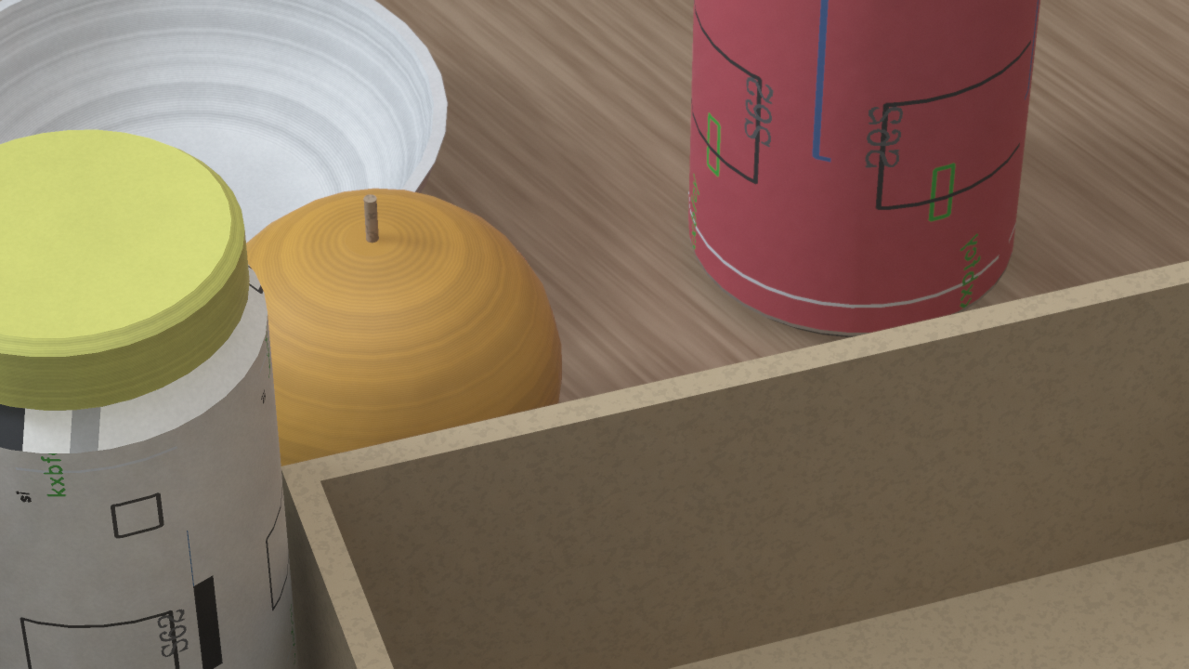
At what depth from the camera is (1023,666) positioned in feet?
2.116

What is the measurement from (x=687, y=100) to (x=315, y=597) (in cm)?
24.5

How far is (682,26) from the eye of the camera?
0.810m

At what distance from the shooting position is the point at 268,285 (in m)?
0.640

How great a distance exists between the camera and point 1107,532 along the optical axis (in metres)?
0.662

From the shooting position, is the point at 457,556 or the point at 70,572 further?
the point at 457,556

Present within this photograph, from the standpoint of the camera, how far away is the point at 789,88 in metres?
0.678

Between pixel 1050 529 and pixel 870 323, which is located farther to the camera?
pixel 870 323

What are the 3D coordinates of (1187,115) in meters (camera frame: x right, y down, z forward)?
(0.142, -0.052, 0.783)

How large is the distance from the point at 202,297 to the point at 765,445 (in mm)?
143

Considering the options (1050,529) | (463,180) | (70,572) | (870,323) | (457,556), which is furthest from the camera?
(463,180)

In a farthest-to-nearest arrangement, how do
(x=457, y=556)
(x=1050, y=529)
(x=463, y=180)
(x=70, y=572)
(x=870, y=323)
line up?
(x=463, y=180) > (x=870, y=323) > (x=1050, y=529) > (x=457, y=556) > (x=70, y=572)

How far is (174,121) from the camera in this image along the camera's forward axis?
0.773 meters

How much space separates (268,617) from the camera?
559 mm

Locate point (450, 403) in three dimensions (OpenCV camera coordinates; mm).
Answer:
(-28, 13, 632)

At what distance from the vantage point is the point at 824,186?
2.268 feet

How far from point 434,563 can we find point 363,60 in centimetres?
19.3

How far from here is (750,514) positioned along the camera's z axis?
2.046 ft

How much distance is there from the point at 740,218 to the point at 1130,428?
10.8cm

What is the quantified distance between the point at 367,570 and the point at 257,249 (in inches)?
3.24

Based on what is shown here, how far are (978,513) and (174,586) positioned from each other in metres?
0.183

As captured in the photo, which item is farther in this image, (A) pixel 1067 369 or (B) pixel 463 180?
(B) pixel 463 180

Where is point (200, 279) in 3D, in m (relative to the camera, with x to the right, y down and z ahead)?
(-0.061, -0.009, 0.509)
